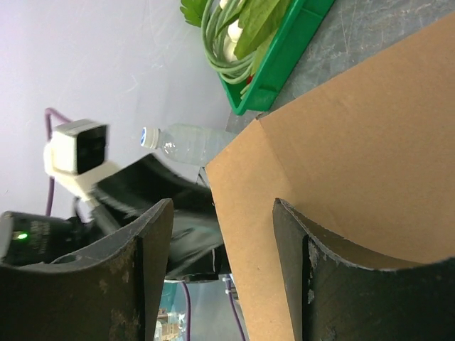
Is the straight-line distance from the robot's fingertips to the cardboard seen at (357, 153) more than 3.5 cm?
yes
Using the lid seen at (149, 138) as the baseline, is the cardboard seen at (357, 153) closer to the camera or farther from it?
closer
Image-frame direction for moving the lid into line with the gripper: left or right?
right
